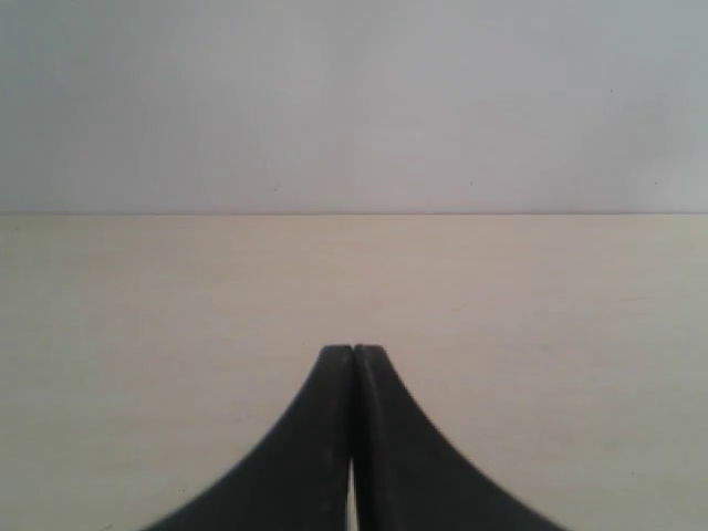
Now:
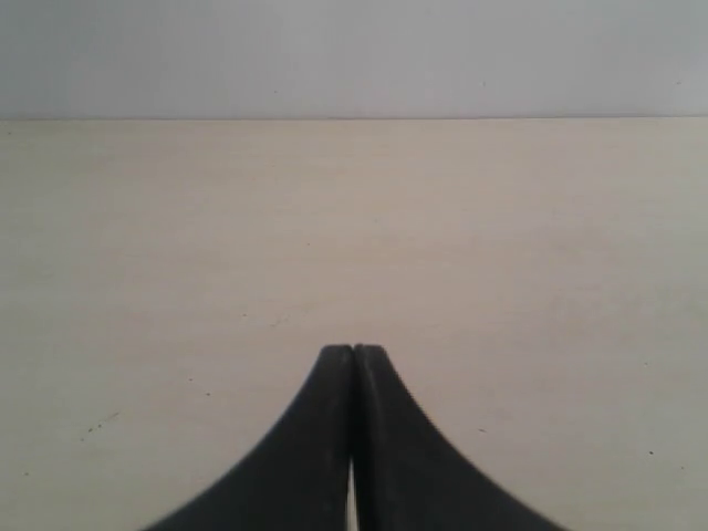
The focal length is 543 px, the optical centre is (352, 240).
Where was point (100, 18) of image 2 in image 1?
[112, 121]
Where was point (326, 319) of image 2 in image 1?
hidden
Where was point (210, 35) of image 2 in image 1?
[215, 137]
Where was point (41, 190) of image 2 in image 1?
[44, 285]
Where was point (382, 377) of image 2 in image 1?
on the gripper
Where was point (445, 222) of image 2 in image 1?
[435, 321]
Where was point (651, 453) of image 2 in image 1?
out of view
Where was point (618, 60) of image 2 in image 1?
[597, 162]
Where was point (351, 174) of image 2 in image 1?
[345, 269]
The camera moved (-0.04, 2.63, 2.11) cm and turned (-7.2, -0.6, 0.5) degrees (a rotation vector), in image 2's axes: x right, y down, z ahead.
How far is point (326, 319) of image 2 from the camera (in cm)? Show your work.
Same point in image 1: hidden, so can't triangulate
Depth by eye ≈ 38.6 cm
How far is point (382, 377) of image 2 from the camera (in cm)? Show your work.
Same point in image 1: it moves with the camera, so can't triangulate
Depth by eye ≈ 10.0 cm
